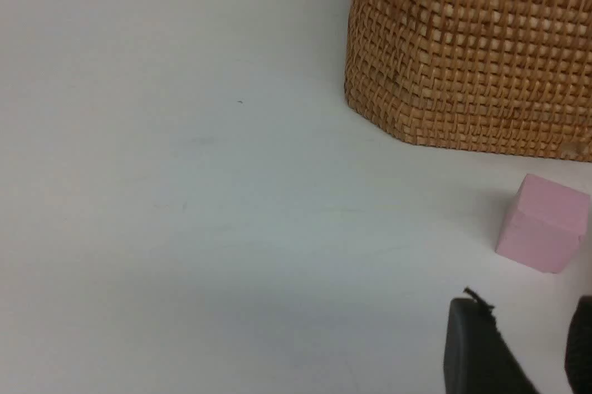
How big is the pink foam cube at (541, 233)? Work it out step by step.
Actual span: about 4.6 cm
Edge pixels: (529, 266), (561, 185)
Apparent span = sqrt((561 - 529)^2 + (266 - 185)^2) = 87 px
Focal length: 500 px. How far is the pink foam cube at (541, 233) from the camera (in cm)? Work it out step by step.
Distance = focal length * actual span / apparent span = 500 * 4.6 / 87 = 26.4 cm
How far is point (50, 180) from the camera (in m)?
0.272
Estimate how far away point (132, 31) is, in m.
0.390
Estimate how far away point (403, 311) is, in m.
0.242
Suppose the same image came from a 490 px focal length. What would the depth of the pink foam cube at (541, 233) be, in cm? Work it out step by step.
Distance = focal length * actual span / apparent span = 490 * 4.6 / 87 = 25.9 cm
